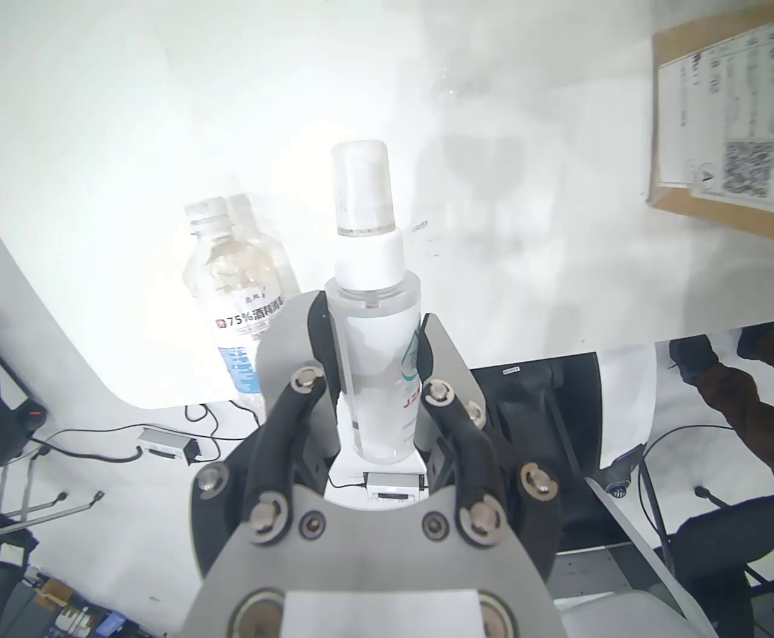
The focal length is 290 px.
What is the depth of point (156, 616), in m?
2.47
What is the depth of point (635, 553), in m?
0.47
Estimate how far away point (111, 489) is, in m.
1.65
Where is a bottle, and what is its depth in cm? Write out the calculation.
Pixel: (372, 293)
Edges: (329, 309), (420, 294)
Apparent size = √((420 - 329)² + (309 - 294)²) = 92 px
True size ≈ 3.5 cm
Depth = focal length · true size / apparent size = 290 · 3.5 / 92 = 11.0 cm
